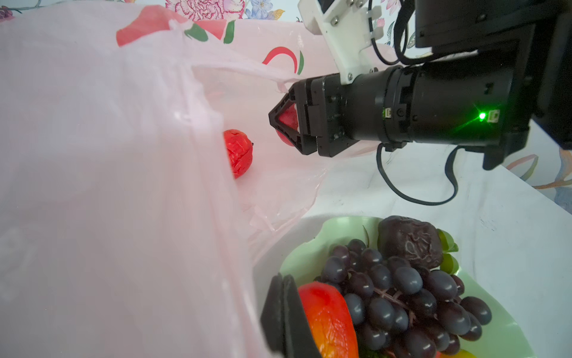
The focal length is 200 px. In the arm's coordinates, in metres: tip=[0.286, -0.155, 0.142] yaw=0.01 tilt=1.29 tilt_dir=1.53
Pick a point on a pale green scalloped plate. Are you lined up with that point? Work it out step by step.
Pale green scalloped plate: pixel (507, 338)
Spot straight below the gripper: (254, 347)
Offset right in the image ≈ 0.220 m
Offset up in the image ≈ 0.001 m
Image right, in the arm's axes = (cos(yaw), sin(yaw)) = (cos(0.01), sin(0.01)) = (1.000, 0.010)
Image up, in the arm's axes = (-sin(yaw), cos(yaw)) = (-0.010, 1.000)
Move = offset right × image right + offset up × image up = 0.220 × (1.000, 0.010) + 0.001 × (-0.010, 1.000) = (0.220, 0.003) m
Goal = tip + move = (0.286, -0.155) + (0.220, 0.003) = (0.506, -0.152) m
Length of the move = √(0.220² + 0.003²) = 0.220 m
Lined up (within 0.02 m)? 0.220 ≥ 0.02, so no
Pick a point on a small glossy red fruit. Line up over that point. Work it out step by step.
Small glossy red fruit: pixel (288, 119)
Spot straight below the gripper: (254, 347)
Offset right in the image ≈ 0.012 m
Offset up in the image ≈ 0.174 m
Image right, in the arm's axes = (cos(yaw), sin(yaw)) = (cos(0.01), sin(0.01)) = (1.000, 0.010)
Image up, in the arm's axes = (-sin(yaw), cos(yaw)) = (-0.010, 1.000)
Move = offset right × image right + offset up × image up = 0.012 × (1.000, 0.010) + 0.174 × (-0.010, 1.000) = (0.010, 0.174) m
Goal = tip + move = (0.286, -0.155) + (0.010, 0.174) = (0.296, 0.019) m
Length of the move = √(0.010² + 0.174²) = 0.174 m
Lined up before moving (within 0.02 m)? 0.174 ≥ 0.02, so no
